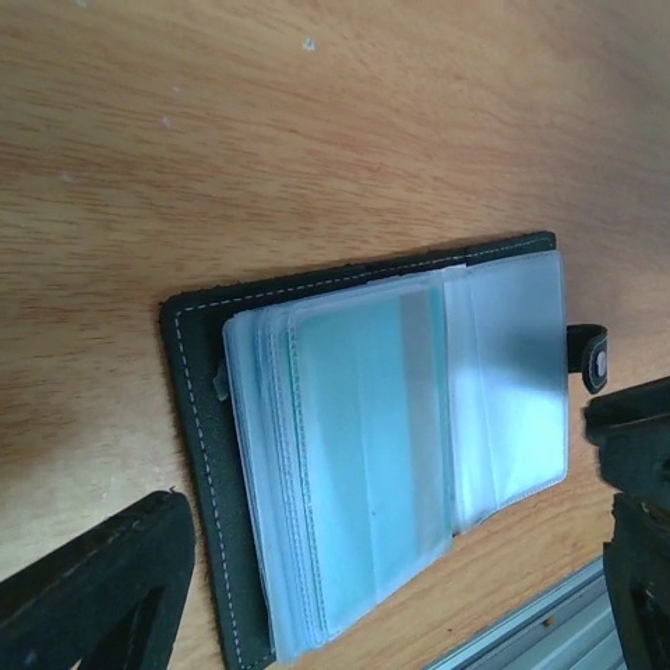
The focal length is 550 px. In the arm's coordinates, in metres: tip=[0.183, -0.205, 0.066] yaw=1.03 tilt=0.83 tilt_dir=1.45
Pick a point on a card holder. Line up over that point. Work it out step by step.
Card holder: at (193, 317)
Where the gripper would land: (255, 451)
Offset right in the image: about -0.011 m
Offset up in the image: about 0.032 m
Image right, in the arm's axes = (cos(yaw), sin(yaw)) = (cos(1.03), sin(1.03)) = (0.515, 0.857)
Image up, in the arm's axes = (-sin(yaw), cos(yaw)) = (-0.857, 0.515)
Move = offset right * image right + offset up * image up = -0.011 * (0.515, 0.857) + 0.032 * (-0.857, 0.515) = (-0.033, 0.007) m
New position = tip + move = (0.183, -0.205) + (-0.033, 0.007) = (0.150, -0.198) m
Length of the move = sqrt((-0.033)^2 + 0.007^2) = 0.034 m
Already lined up (within 0.02 m)? 0.034 >= 0.02, so no
